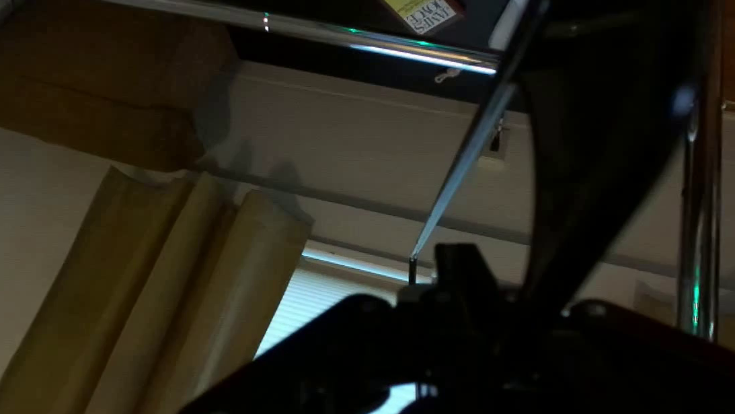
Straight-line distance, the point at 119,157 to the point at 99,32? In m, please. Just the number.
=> 0.28
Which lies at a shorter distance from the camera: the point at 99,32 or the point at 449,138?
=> point at 99,32
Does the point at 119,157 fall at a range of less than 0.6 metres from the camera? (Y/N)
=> N.
